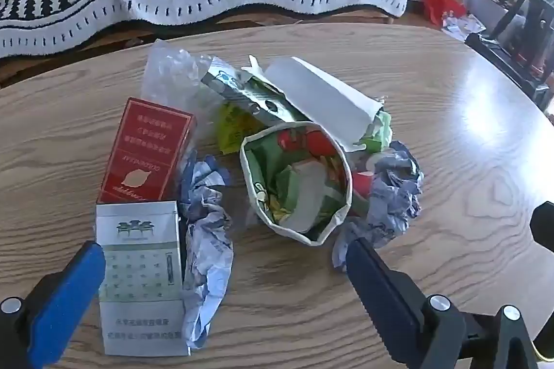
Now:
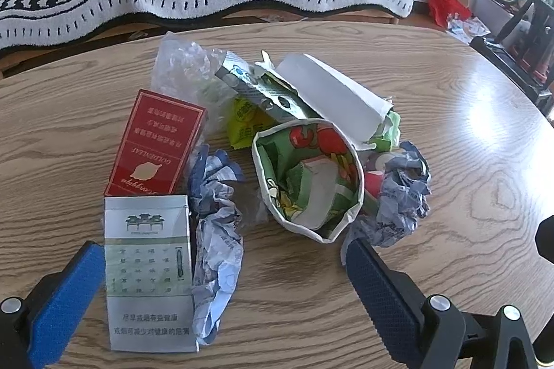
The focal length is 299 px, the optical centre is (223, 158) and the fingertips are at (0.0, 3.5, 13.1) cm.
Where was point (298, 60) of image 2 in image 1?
[286, 63]
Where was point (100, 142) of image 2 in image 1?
[93, 150]
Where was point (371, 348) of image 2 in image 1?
[366, 350]
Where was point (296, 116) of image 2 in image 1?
[284, 120]
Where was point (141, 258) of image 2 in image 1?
[132, 264]
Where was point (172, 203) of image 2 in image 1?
[162, 209]
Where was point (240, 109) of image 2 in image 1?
[229, 114]
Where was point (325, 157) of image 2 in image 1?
[314, 160]
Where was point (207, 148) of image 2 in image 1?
[195, 154]
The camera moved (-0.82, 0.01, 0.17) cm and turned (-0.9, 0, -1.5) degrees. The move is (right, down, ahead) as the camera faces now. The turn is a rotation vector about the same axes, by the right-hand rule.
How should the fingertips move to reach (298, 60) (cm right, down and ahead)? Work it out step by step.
Same point in image 1: (286, 63)
Lens distortion: small
Corrected for the turn = (286, 63) rotated by (0.9, 0, 1.5) degrees = (289, 59)
Disparity in x = 289 - 298 = -9 px, too small to triangulate
Estimated depth ≈ 23.8 cm
Right of the camera ≈ 6.4 cm
Down from the camera ≈ -8.3 cm
From the fingertips = (right, down, depth) - fingertips = (6.4, -8.3, 23.8) - (0.0, 3.5, 13.1) = (6.4, -11.8, 10.7) cm
Between the fingers? no
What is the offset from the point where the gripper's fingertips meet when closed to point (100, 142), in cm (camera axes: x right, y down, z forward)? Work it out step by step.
Same point in image 1: (93, 150)
Lens distortion: small
Corrected for the turn = (93, 150) rotated by (0.9, 0, 1.5) degrees = (93, 142)
Disparity in x = 93 - 100 = -7 px, too small to triangulate
Estimated depth ≈ 28.1 cm
Right of the camera ≈ -12.3 cm
Down from the camera ≈ -1.6 cm
From the fingertips = (right, down, depth) - fingertips = (-12.3, -1.6, 28.1) - (0.0, 3.5, 13.1) = (-12.3, -5.1, 15.0) cm
Between the fingers? no
